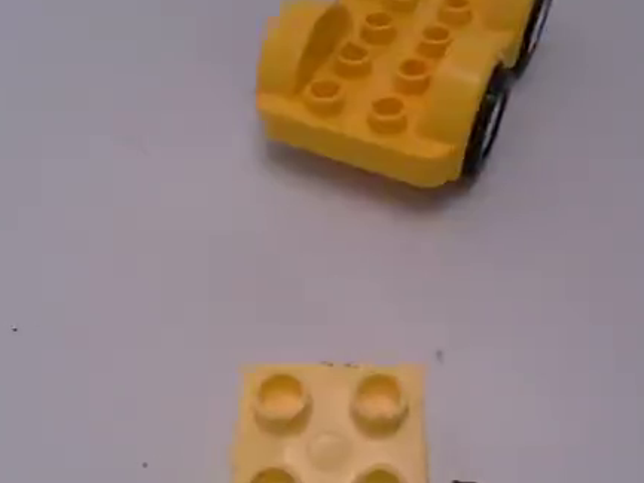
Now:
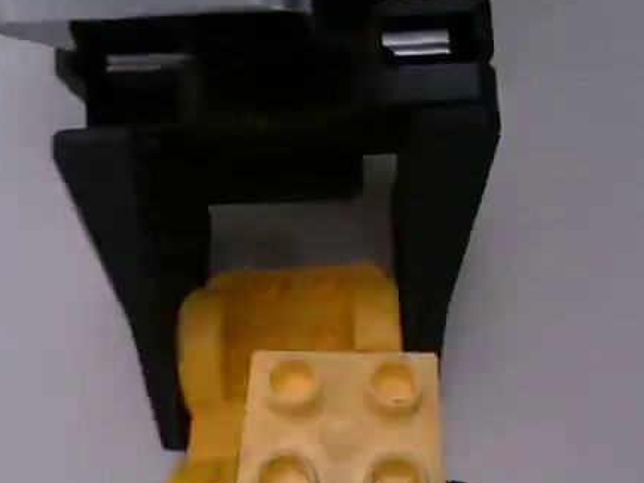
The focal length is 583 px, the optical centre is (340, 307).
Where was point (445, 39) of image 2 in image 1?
out of view
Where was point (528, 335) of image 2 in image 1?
[619, 30]
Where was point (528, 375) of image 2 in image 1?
[617, 52]
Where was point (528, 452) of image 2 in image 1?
[612, 95]
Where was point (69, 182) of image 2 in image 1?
moved
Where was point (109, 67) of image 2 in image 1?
out of view
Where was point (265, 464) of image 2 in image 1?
moved
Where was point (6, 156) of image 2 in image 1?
out of view
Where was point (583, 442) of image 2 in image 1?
out of view
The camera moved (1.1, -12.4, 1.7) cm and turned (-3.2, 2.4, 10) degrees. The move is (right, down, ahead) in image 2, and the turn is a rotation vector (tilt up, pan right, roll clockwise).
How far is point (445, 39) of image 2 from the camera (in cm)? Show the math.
In image 1: out of view, so can't triangulate
Depth ≈ 13.1 cm
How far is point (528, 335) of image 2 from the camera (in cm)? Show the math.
In image 1: (619, 30)
Lens distortion: small
Without the rotation = (619, 30) rotated by (3.2, -2.4, -10) degrees = (542, -49)
Parallax in y = -49 - 335 = -384 px
Pixels from centre = -49 - 307 = -356 px
Depth = (focal length * move down - pixels from centre * move ahead) / parallax = (583 * (-12.4) - (-356) * 1.7) / (-384) = (-7229.2 - (-605.2)) / (-384) = -6624 / (-384) = 17.2 cm
